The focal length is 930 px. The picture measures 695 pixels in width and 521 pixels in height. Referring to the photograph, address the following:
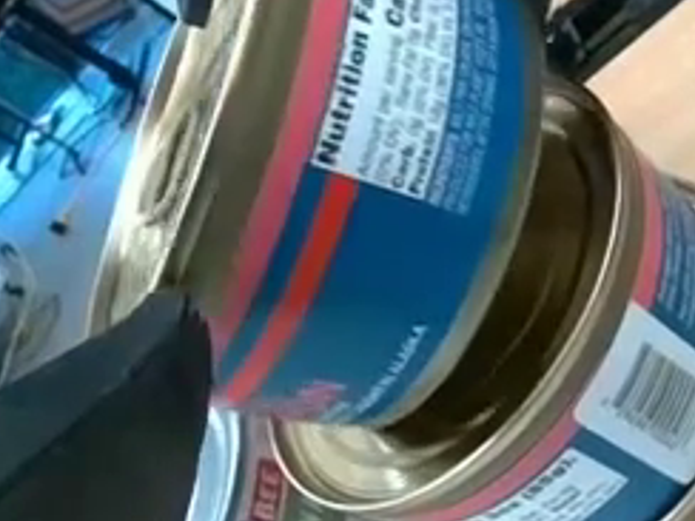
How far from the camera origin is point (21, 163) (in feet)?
14.835

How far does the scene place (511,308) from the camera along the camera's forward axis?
0.455 feet

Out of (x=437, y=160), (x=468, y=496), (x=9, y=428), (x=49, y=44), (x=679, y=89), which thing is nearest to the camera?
(x=9, y=428)

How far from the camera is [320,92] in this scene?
11.6cm

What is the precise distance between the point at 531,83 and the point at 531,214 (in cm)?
2.2

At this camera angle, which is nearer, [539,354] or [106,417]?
[106,417]

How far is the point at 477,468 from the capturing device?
0.138 metres

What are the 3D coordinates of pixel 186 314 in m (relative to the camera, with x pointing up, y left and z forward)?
(-0.006, 0.017, 0.100)

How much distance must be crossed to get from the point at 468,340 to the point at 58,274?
12.550 ft

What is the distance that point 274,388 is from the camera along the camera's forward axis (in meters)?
0.130

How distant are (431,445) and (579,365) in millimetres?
26

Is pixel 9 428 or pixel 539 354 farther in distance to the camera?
pixel 539 354

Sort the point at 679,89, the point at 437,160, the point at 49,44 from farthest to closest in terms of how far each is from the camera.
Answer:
the point at 49,44 → the point at 679,89 → the point at 437,160

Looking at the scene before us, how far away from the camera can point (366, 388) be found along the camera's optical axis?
13.2cm

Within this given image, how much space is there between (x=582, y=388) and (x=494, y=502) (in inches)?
0.91

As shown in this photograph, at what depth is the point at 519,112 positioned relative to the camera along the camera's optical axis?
0.127 metres

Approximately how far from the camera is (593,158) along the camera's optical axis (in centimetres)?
14.2

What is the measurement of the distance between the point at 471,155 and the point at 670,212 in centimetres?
4.5

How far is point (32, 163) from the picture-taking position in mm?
4528

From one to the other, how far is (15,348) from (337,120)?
3.784 m

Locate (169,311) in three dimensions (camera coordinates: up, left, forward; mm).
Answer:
(-5, 19, 100)

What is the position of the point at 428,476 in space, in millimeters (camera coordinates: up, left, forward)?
(-32, -13, 142)

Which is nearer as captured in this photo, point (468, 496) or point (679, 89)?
point (468, 496)
